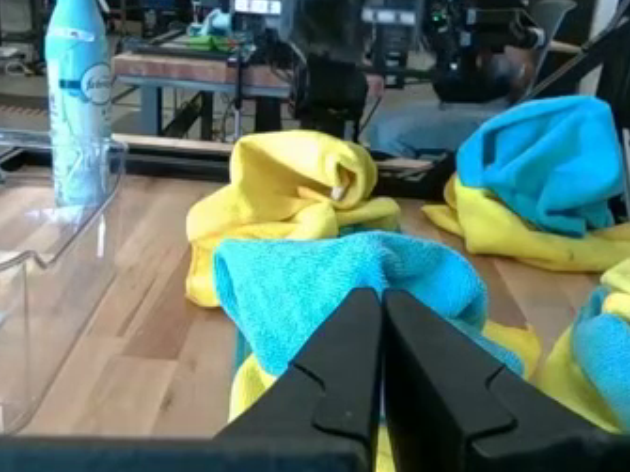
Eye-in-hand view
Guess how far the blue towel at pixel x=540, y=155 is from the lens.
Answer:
approx. 24.1 in
